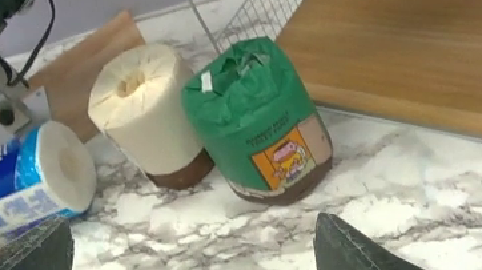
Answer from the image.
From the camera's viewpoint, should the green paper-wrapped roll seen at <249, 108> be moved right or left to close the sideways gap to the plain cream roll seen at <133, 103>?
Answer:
left
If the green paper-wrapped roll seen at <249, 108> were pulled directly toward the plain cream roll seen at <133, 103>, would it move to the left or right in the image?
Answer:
left
